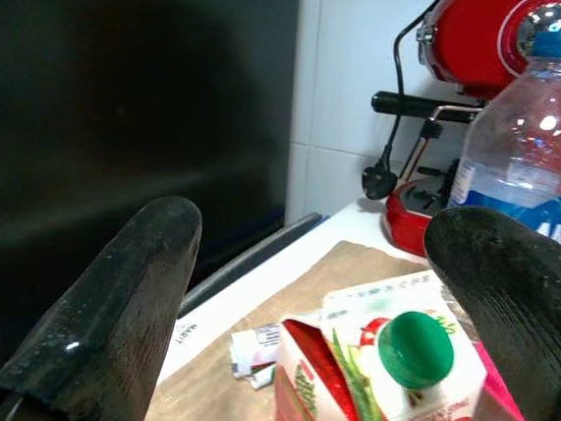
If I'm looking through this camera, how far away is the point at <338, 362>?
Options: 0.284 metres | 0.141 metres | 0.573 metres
0.141 metres

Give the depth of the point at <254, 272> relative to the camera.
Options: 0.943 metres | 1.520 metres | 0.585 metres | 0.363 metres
0.363 metres

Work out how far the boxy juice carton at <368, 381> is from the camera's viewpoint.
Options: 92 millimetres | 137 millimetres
137 millimetres

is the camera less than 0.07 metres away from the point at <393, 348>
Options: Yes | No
No

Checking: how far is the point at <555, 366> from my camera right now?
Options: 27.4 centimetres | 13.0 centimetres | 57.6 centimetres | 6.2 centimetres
6.2 centimetres

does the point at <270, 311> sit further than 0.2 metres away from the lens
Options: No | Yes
Yes

